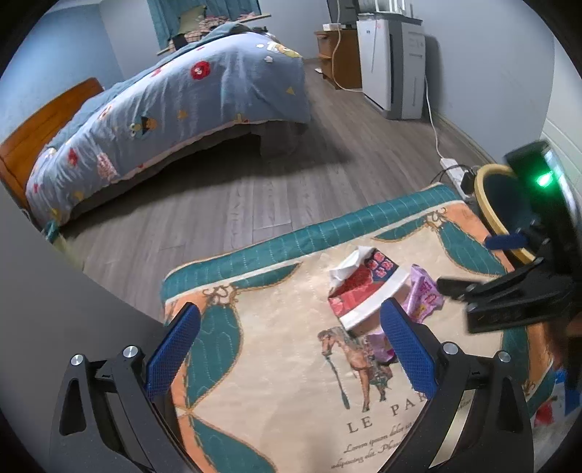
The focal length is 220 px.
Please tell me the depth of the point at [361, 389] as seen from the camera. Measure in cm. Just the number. 19.5
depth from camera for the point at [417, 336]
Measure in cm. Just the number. 7.4
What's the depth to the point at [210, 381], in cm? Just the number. 22.0
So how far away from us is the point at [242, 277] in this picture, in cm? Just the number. 29.2
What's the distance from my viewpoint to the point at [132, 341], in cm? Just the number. 31.3
